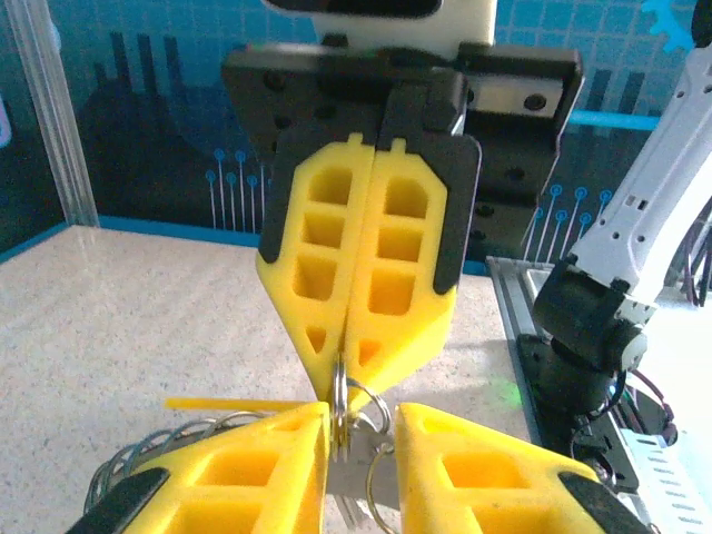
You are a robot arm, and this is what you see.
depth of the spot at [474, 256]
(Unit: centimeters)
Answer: Roughly 71.5 cm.
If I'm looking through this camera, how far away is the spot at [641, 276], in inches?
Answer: The depth is 13.4 in.
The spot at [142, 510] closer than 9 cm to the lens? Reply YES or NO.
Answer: YES
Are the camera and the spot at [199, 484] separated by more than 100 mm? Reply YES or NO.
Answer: NO
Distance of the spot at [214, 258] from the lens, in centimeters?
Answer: Roughly 66.2 cm from the viewpoint.
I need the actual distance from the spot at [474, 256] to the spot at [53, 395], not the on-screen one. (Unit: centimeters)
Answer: Approximately 58.9 cm.
